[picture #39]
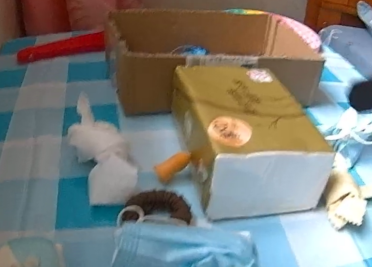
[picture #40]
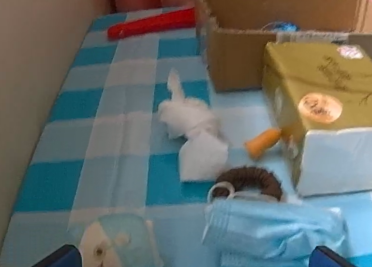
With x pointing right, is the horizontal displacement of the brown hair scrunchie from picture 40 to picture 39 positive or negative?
negative
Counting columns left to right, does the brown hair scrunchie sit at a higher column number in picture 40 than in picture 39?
yes
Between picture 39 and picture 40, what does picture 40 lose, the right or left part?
right
